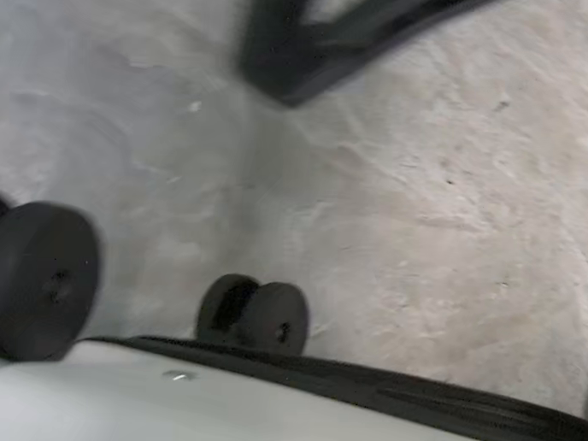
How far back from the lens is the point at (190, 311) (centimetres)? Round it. 44 cm
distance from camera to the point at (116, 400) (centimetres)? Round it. 19 cm
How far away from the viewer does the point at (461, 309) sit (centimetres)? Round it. 35 cm
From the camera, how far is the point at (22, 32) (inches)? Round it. 24 in
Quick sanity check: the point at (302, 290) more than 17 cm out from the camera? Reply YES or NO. YES
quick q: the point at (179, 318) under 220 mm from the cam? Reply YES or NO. NO
